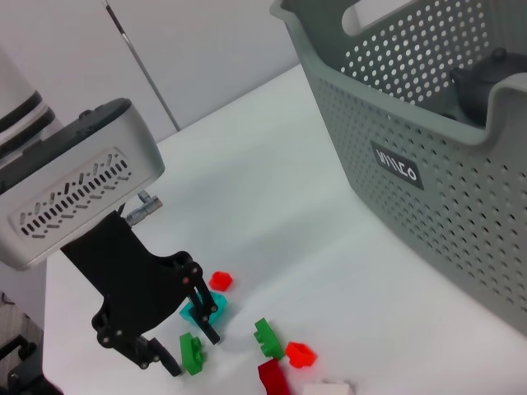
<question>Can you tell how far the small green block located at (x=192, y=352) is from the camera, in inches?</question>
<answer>Approximately 15.5 in.</answer>
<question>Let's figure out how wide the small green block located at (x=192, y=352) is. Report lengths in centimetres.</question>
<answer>Approximately 1.7 cm.</answer>
